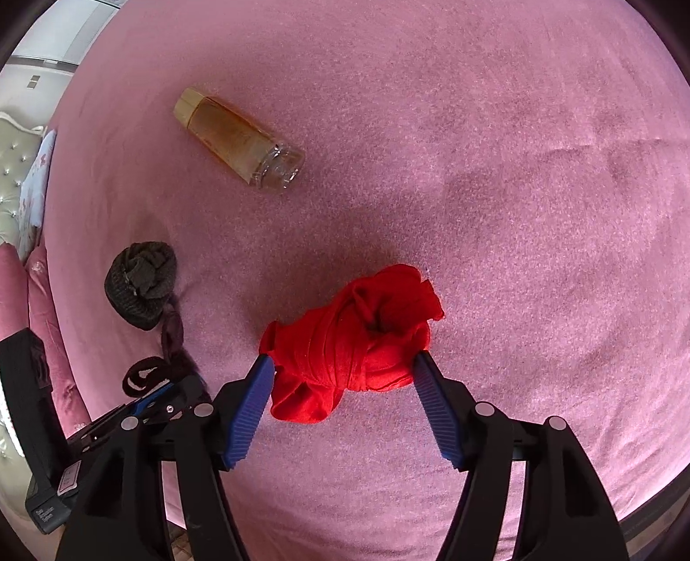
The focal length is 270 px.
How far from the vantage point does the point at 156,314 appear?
16.4 centimetres

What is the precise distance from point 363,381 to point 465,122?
0.423ft

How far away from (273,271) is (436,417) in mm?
109

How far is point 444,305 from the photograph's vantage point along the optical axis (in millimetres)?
119

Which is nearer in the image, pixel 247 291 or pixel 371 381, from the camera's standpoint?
pixel 371 381

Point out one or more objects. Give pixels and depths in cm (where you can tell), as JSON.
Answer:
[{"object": "pink bedspread", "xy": [518, 125], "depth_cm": 9.6}, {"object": "tufted pale headboard", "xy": [10, 170]}]

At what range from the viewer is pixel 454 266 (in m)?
0.12

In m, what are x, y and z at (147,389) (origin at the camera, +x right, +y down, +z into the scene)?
(-0.144, 0.078, 0.146)

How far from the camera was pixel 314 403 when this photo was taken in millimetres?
128

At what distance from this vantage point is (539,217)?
9.9 centimetres

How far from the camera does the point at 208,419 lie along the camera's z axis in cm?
6.7

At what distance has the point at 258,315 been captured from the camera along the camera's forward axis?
0.15m

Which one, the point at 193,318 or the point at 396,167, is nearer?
the point at 396,167

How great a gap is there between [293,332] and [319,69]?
0.495 feet

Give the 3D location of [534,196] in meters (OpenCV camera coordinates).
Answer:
(0.088, -0.040, 0.099)

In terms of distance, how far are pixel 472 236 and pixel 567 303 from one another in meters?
0.06

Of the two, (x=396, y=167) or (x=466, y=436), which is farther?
(x=396, y=167)

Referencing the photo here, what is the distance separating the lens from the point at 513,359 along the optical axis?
0.11 m
